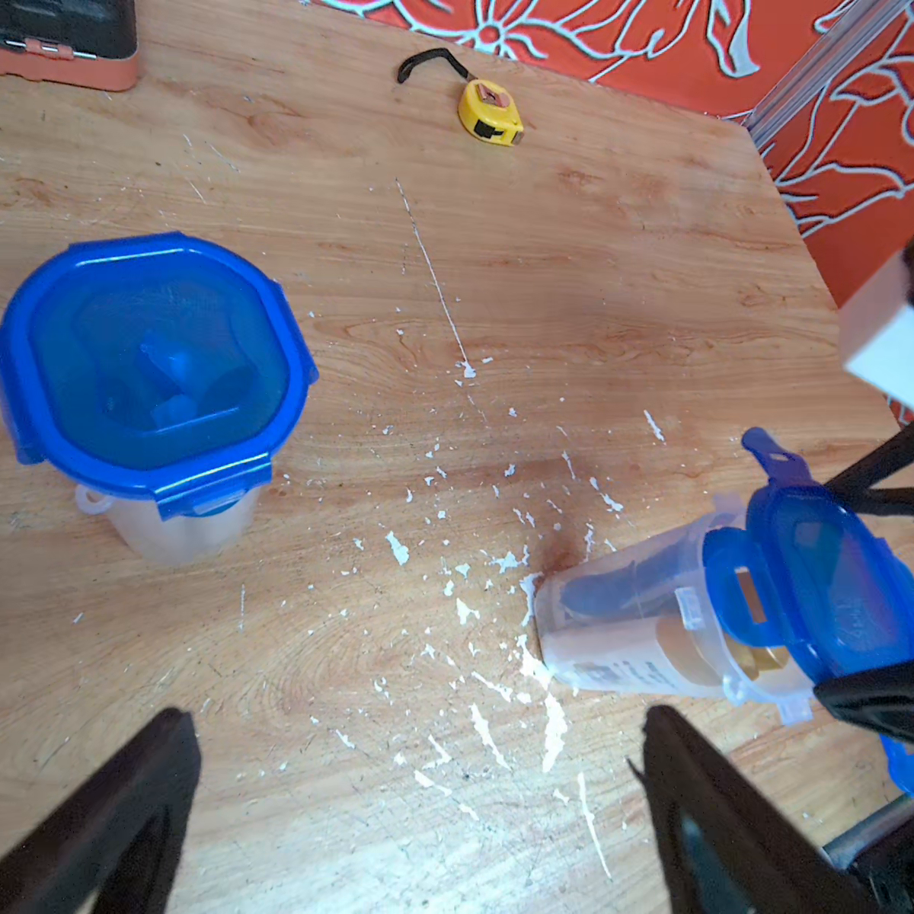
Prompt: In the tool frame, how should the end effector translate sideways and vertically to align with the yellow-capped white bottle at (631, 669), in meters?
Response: It's 0.105 m to the right and 0.122 m down in the gripper's frame.

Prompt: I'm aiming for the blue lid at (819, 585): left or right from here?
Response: I'm going with right.

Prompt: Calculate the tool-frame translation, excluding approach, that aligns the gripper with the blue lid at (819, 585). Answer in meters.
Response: To center the blue lid at (819, 585) on the tool axis, the gripper moves 0.150 m to the right and 0.044 m down.

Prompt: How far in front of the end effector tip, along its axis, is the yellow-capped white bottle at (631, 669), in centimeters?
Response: 11.7 cm.

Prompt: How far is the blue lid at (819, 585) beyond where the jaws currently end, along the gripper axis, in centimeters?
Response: Around 8.6 cm forward.

